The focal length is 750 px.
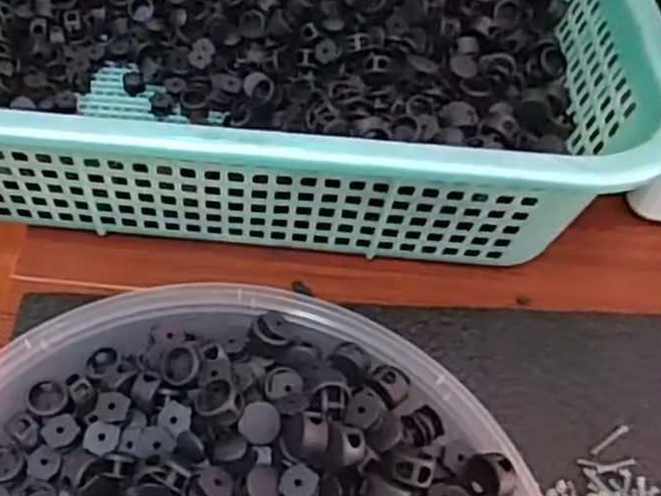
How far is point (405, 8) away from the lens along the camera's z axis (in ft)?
1.43

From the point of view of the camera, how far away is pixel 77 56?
46.5cm

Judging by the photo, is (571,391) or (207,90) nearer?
(571,391)

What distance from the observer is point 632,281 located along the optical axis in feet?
1.43

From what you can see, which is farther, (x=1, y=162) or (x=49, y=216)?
(x=49, y=216)

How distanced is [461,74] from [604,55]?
0.07 metres

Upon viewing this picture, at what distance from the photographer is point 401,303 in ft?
1.25

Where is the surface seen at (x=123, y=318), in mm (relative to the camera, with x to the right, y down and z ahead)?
(-88, 30, 308)

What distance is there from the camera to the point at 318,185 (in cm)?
34.0

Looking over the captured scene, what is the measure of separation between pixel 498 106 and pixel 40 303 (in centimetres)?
25.2

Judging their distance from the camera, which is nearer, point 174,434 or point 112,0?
point 174,434

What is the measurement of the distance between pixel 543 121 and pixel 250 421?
0.23 m

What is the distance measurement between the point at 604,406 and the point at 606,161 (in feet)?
0.36

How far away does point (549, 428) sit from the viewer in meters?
0.34

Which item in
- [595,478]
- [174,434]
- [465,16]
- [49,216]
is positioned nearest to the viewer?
[174,434]

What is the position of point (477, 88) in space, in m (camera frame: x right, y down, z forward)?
(0.075, -0.082, 0.415)

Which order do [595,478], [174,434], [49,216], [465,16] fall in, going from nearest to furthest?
[174,434], [595,478], [49,216], [465,16]

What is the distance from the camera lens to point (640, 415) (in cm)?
34.9

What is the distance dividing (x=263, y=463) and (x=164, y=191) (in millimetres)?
138

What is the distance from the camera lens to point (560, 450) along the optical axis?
1.088 feet

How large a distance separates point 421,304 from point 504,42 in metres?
0.16

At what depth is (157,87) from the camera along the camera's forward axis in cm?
45.5

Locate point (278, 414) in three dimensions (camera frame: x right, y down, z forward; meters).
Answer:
(-0.020, 0.063, 0.280)
